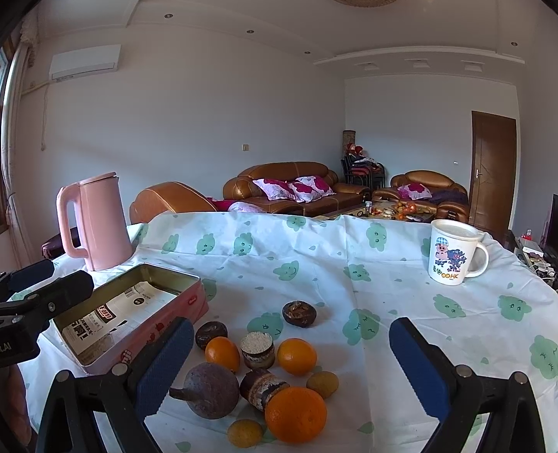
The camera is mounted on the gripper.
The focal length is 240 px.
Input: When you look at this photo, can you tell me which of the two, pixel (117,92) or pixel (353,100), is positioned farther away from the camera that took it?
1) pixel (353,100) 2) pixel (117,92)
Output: 1
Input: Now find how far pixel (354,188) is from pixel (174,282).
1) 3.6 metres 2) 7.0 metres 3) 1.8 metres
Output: 1
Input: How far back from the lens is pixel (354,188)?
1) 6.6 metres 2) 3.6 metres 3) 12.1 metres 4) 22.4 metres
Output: 2
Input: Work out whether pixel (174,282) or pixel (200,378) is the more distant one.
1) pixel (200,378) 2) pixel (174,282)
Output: 2
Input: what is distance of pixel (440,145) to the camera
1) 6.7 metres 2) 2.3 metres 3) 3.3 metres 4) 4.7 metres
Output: 3
